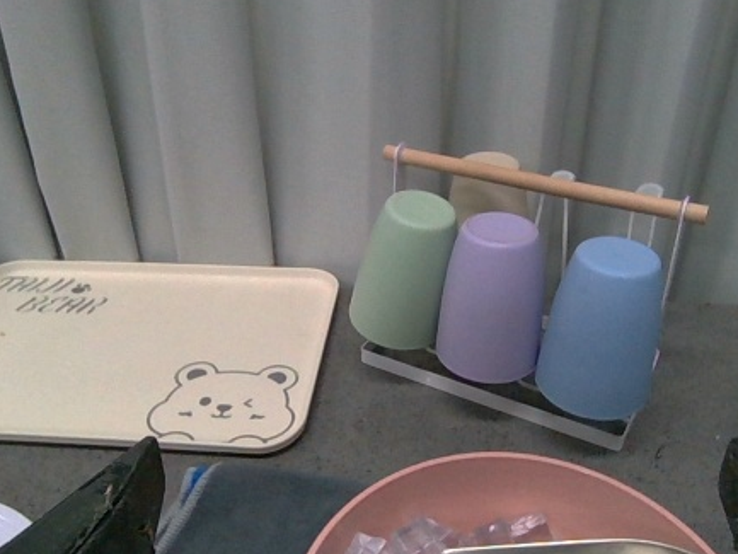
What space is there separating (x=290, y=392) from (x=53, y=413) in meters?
0.190

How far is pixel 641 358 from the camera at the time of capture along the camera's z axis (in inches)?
16.94

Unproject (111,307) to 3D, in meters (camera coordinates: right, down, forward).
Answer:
(-0.257, 0.031, 0.677)

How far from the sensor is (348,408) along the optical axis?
1.788ft

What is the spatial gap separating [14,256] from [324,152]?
378 mm

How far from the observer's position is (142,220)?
0.721 metres

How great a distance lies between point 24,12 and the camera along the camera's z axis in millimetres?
579

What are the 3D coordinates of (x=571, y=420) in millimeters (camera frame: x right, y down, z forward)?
(151, 107, 501)

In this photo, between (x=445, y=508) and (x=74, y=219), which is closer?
(x=445, y=508)

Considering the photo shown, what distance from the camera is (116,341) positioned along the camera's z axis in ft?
2.055

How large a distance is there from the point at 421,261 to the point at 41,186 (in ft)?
1.392

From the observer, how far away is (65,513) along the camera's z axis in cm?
7.9

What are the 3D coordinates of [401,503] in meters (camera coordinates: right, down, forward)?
(0.017, 0.116, 0.342)

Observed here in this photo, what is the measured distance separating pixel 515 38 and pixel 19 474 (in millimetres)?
527

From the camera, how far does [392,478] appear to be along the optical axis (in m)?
0.339

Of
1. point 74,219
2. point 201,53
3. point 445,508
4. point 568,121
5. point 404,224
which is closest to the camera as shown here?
point 445,508

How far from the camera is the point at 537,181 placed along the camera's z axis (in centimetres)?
50.9

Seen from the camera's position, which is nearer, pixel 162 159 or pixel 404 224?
pixel 404 224

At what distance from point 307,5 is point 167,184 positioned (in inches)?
8.58

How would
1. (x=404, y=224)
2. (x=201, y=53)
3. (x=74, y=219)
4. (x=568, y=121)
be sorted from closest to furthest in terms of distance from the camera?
(x=404, y=224) → (x=201, y=53) → (x=568, y=121) → (x=74, y=219)

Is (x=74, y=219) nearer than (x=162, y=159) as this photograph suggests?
No

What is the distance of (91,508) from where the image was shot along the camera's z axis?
0.263ft

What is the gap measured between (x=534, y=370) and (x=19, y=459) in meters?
0.388
